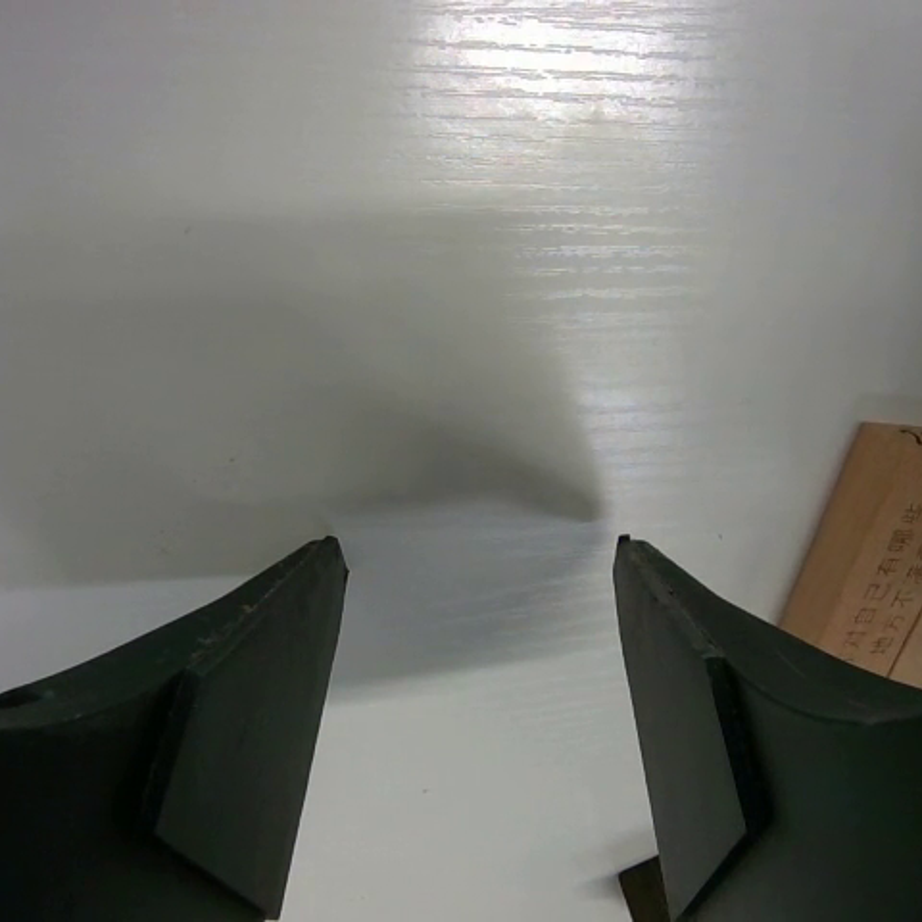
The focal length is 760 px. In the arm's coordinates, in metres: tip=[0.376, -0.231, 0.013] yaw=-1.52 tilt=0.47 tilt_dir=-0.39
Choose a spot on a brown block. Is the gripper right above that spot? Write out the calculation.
Brown block: at (911, 481)
Spot straight below the gripper: (466, 537)
Gap right in the picture ≈ 0.091 m
Gap up in the picture ≈ 0.009 m
Picture right, in the arm's axes = (cos(yaw), sin(yaw)) = (cos(-1.52), sin(-1.52)) = (0.051, -0.999)
Picture up, in the arm's axes = (-sin(yaw), cos(yaw)) = (0.999, 0.051)
Move = gap right · picture right + gap up · picture up = 0.091 · (0.051, -0.999) + 0.009 · (0.999, 0.051) = (0.014, -0.090) m
New position = tip + move = (0.376, -0.231) + (0.014, -0.090) = (0.390, -0.321) m
Length of the move = √(0.014² + (-0.090)²) = 0.091 m
Lined up (within 0.02 m)? 0.091 ≥ 0.02, so no
